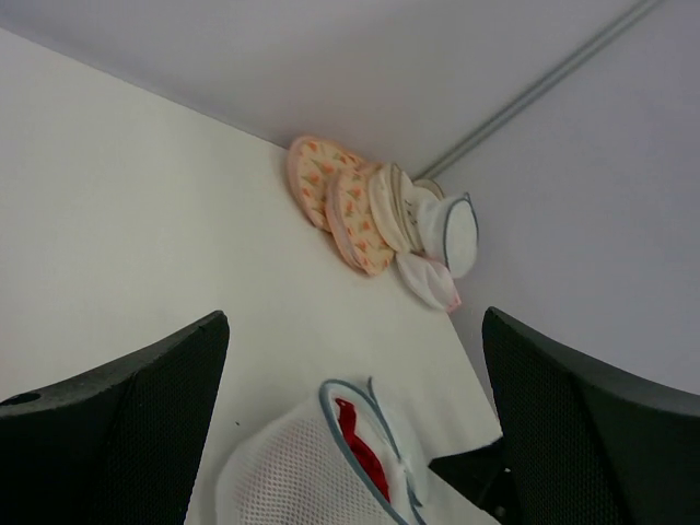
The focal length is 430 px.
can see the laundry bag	true
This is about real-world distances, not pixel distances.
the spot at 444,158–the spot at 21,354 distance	894 mm
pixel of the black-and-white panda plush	no black-and-white panda plush in view
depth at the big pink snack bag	not in view
